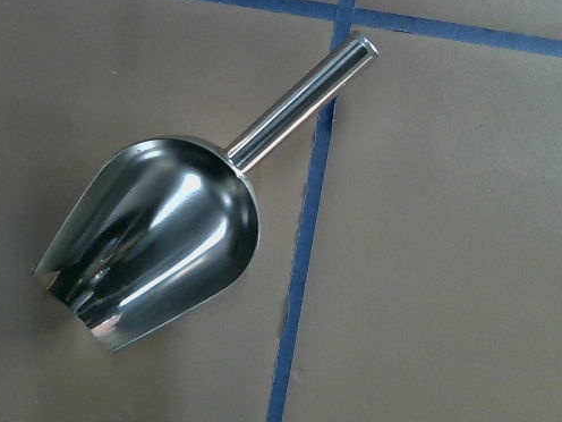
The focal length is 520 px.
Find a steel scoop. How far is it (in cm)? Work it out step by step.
Pixel: (152, 241)
Edges: (78, 317), (353, 35)
Size in the image = √((353 - 78)² + (317 - 35)²) = 394 px
Physical size ≈ 23.1 cm
Distance = focal length × physical size / size in the image = 520 × 23.1 / 394 = 30.5 cm
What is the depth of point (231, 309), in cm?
33.8
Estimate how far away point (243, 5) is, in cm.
31.9
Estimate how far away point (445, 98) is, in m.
0.33
